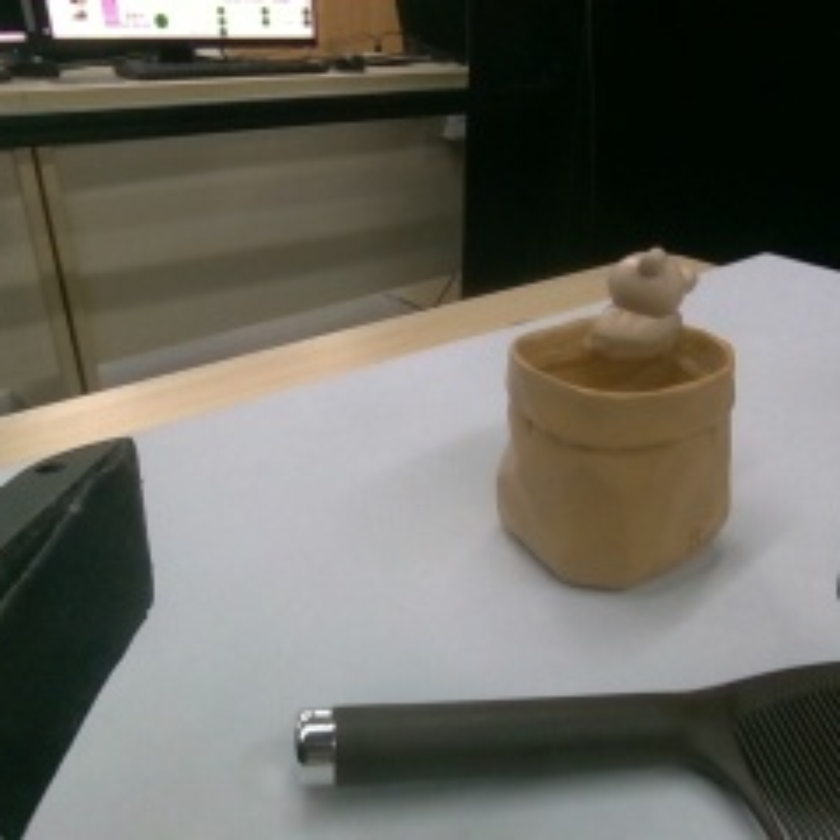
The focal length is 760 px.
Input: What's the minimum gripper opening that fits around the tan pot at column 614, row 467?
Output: Around 3.0 inches, I'd say.
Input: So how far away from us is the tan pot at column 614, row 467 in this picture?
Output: I'd estimate 9.4 inches.
